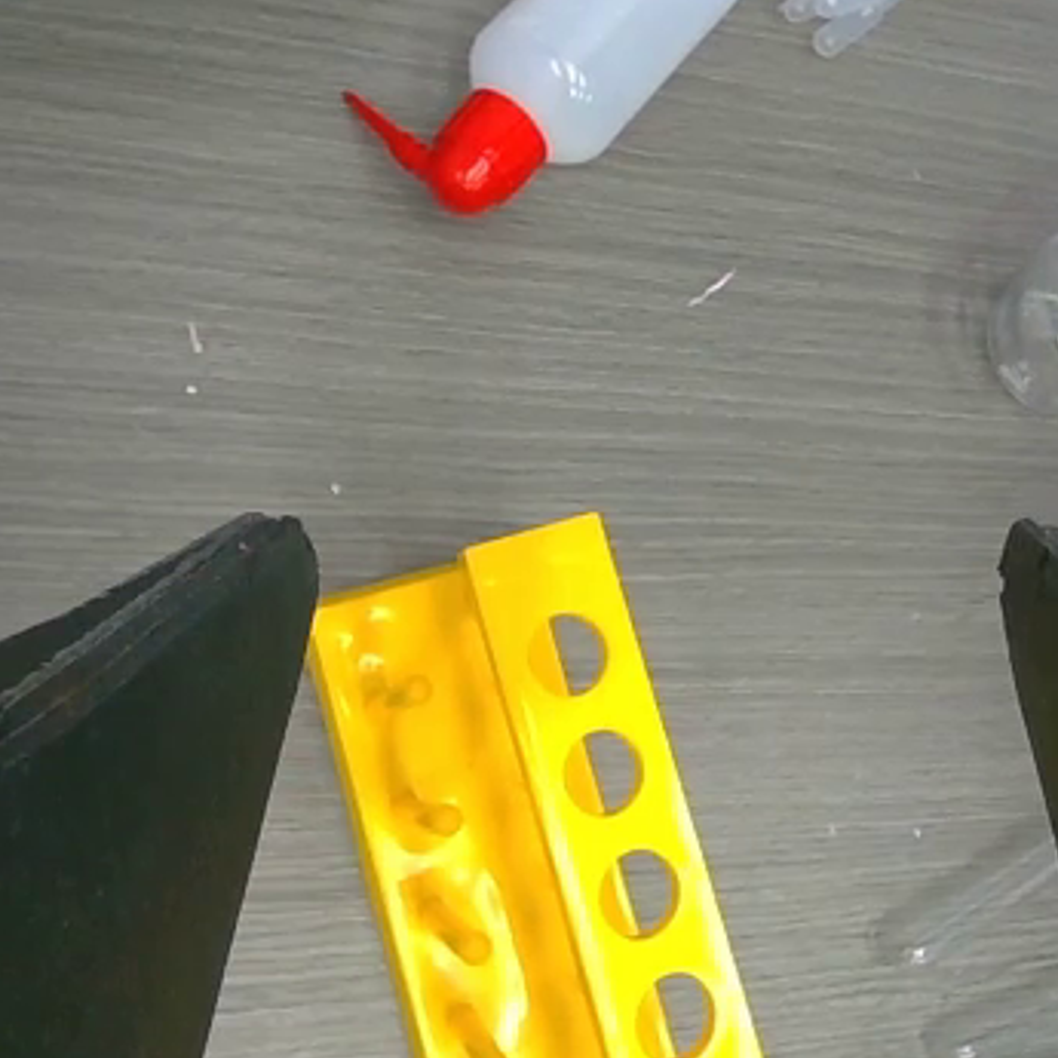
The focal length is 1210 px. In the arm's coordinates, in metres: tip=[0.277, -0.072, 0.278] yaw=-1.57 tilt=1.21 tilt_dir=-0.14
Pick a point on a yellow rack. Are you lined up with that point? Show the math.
Yellow rack: at (550, 970)
Spot straight below the gripper: (392, 686)
Offset right in the image ≈ 0.042 m
Offset up in the image ≈ -0.077 m
Image right, in the arm's axes = (cos(yaw), sin(yaw)) = (cos(-1.57), sin(-1.57)) = (0.001, -1.000)
Image up, in the arm's axes = (-sin(yaw), cos(yaw)) = (1.000, 0.001)
Move = offset right * image right + offset up * image up = 0.042 * (0.001, -1.000) + (-0.077) * (1.000, 0.001) = (-0.077, -0.042) m
Target = tip + move = (0.277, -0.072) + (-0.077, -0.042) = (0.200, -0.114) m
Distance to move = sqrt((-0.077)^2 + (-0.042)^2) = 0.088 m
Lined up (within 0.02 m)? 0.088 >= 0.02, so no
